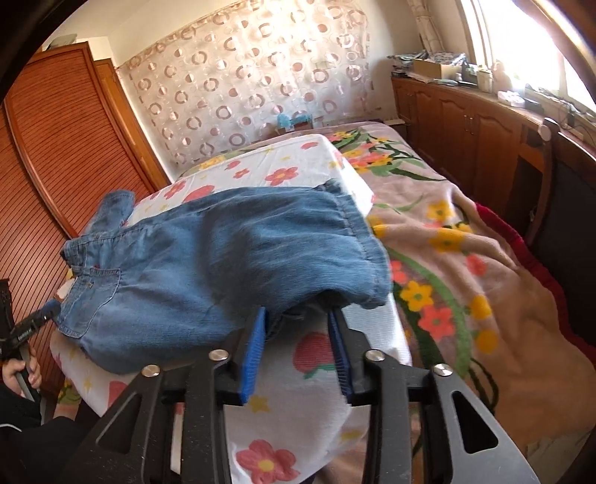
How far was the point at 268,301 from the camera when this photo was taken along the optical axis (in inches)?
4.60

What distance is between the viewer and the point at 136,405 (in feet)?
0.170

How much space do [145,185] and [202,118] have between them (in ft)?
3.119

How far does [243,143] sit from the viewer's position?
2.023m

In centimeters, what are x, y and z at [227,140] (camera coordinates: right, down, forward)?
(-64.2, -108.3, 199.2)

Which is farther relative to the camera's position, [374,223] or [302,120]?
[302,120]

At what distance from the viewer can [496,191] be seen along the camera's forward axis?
824 mm

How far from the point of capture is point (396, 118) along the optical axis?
1738mm

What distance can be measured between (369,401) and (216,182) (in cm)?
48.4

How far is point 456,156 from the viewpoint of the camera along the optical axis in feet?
3.650

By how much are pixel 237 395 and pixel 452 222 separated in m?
0.606

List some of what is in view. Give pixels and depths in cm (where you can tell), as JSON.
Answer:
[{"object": "wooden slatted wardrobe", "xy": [63, 156]}, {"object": "floral blanket", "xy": [484, 283], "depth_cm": 34.7}, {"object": "pants", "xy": [208, 260]}]

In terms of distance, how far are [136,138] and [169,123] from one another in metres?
0.354

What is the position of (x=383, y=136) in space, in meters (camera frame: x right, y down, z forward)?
(0.450, -0.616, 1.063)

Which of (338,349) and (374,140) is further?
(374,140)

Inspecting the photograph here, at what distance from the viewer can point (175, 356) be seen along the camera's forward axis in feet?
0.444

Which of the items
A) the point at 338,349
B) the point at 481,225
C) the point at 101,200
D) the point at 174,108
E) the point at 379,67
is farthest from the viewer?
the point at 174,108

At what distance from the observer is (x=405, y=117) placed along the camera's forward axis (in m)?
1.582
